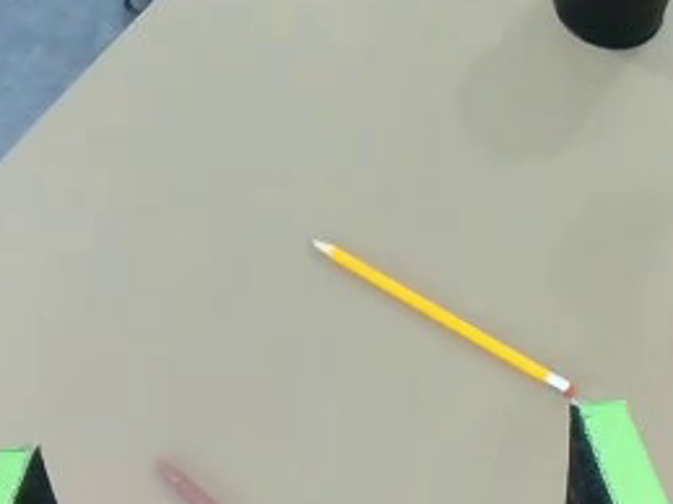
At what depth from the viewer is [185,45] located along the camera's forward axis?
647 millimetres

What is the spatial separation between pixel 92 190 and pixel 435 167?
0.23 meters

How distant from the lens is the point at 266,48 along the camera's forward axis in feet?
2.11

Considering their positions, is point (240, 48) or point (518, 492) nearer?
point (518, 492)

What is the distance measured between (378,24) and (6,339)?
330mm

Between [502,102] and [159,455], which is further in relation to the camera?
[502,102]

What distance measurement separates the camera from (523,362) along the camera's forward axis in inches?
21.82

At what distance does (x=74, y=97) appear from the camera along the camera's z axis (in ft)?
2.08

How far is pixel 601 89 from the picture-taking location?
2.043 ft

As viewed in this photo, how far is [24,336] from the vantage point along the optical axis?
22.62 inches

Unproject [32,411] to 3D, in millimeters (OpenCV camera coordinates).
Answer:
(-186, 100, 557)

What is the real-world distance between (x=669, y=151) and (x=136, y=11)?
4.643 ft

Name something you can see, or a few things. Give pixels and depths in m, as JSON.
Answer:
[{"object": "yellow pencil", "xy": [448, 318], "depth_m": 0.567}]

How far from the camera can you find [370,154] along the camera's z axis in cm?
61.2

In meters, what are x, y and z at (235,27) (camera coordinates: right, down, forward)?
(-0.071, -0.158, 0.650)

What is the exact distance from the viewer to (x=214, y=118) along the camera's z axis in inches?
24.61

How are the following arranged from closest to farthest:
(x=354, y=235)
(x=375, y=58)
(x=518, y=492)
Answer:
(x=518, y=492) < (x=354, y=235) < (x=375, y=58)

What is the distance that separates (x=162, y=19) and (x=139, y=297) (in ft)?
0.69
